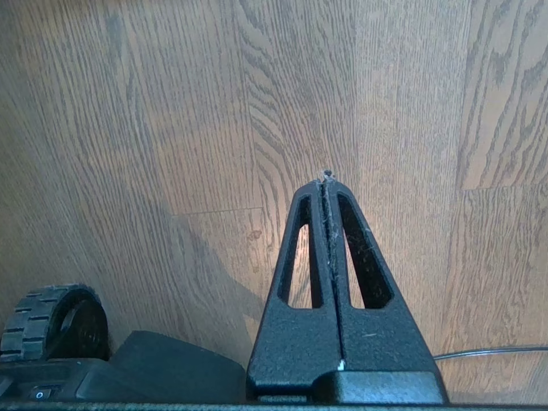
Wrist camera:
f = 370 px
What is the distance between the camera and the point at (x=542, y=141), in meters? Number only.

0.421

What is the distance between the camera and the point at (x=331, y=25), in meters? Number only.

0.387

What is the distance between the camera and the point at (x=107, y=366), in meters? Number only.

0.370

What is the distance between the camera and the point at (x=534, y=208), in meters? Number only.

0.452

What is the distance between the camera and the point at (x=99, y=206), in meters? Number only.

0.487

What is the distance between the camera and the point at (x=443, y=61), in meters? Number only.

0.393

